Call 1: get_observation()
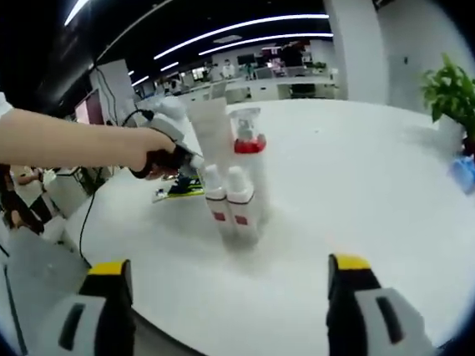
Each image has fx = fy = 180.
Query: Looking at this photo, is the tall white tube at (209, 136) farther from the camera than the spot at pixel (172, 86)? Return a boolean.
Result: false
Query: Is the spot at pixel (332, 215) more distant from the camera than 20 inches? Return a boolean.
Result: false
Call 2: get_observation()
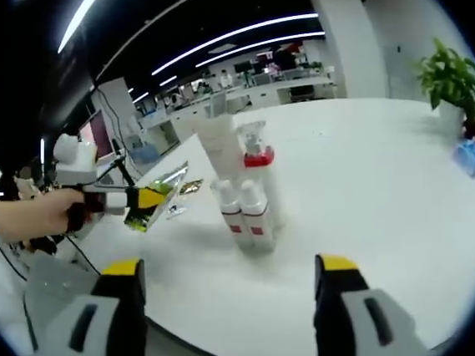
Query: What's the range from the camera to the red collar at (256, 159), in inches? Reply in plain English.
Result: In camera coordinates, the red collar at (256, 159) has a depth of 8.5 inches.
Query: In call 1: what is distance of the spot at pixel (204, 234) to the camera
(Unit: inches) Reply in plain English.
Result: The distance between the lens and the spot at pixel (204, 234) is 10.6 inches.
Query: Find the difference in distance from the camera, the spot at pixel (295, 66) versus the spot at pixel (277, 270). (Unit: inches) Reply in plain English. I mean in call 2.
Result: The offset in depth of the spot at pixel (295, 66) relative to the spot at pixel (277, 270) is 126.0 inches.
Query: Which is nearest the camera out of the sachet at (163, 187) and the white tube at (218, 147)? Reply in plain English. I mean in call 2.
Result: From the camera's viewpoint, the closer of the sachet at (163, 187) and the white tube at (218, 147) is the white tube.
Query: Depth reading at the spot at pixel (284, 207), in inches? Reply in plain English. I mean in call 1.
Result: From where the picture was taken, the spot at pixel (284, 207) is about 11.2 inches away.
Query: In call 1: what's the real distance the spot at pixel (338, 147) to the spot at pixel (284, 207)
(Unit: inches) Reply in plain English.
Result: The 3D distance between the spot at pixel (338, 147) and the spot at pixel (284, 207) comes to 10.4 inches.
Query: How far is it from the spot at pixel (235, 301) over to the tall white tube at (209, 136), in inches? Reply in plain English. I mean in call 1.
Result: A string stretched from the spot at pixel (235, 301) to the tall white tube at (209, 136) would measure 8.3 inches.
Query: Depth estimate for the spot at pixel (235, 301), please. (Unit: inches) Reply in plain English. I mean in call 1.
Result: In camera coordinates, the spot at pixel (235, 301) has a depth of 6.7 inches.
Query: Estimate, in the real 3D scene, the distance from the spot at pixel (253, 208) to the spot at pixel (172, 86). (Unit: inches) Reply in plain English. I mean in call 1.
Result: The distance of the spot at pixel (253, 208) from the spot at pixel (172, 86) is about 210.4 inches.
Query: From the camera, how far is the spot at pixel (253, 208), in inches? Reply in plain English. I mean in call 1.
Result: The spot at pixel (253, 208) is at a depth of 8.2 inches.
